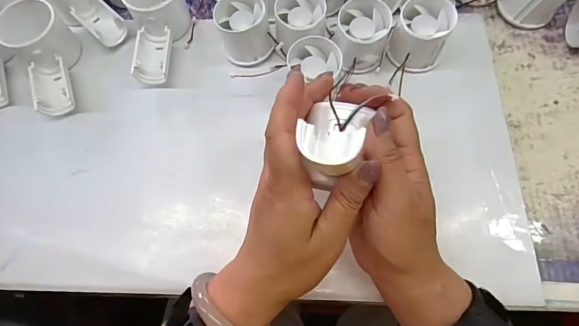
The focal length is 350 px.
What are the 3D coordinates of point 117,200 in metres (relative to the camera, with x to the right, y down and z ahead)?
(-0.164, 0.035, 0.326)

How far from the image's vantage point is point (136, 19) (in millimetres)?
355

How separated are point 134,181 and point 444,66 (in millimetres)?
333

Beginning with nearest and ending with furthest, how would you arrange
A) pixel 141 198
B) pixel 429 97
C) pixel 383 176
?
pixel 383 176
pixel 141 198
pixel 429 97

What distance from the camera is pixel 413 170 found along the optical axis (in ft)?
0.768

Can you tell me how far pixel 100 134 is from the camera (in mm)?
345

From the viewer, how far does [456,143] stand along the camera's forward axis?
342mm

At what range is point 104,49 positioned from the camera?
0.378 meters

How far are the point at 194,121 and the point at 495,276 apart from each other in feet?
1.002

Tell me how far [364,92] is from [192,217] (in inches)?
7.48

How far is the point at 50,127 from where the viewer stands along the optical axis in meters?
0.344

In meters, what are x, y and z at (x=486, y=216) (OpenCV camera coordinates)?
(0.173, 0.047, 0.320)

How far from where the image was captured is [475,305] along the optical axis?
23.7 cm

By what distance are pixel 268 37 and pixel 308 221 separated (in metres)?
0.222

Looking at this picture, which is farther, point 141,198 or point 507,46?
point 507,46

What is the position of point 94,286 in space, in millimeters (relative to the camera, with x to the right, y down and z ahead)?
(-174, 109, 306)

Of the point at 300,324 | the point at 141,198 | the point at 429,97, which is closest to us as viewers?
the point at 141,198

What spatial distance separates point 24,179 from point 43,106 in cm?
7.5

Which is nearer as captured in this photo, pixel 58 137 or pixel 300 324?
pixel 58 137

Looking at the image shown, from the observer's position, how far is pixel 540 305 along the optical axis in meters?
0.296

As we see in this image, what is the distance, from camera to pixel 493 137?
0.339 metres

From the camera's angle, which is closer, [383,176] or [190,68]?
[383,176]

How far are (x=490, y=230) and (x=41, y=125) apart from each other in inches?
17.27
